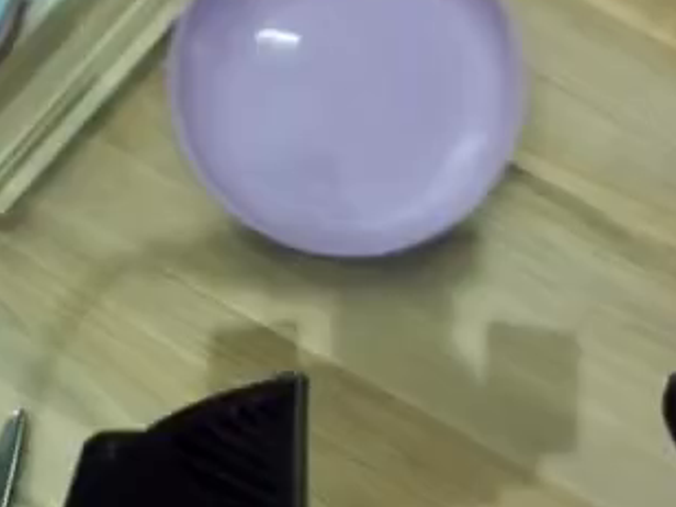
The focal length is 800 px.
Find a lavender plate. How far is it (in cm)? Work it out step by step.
Location: (347, 88)
Endpoints: (174, 103), (523, 103)
Span in the image = 523 − 174 = 349 px
True span ≈ 17.5 cm
Depth = focal length × true span / span in the image = 800 × 17.5 / 349 = 40.1 cm
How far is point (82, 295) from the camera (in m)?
0.42
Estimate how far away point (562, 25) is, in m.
0.43
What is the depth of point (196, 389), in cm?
42.4
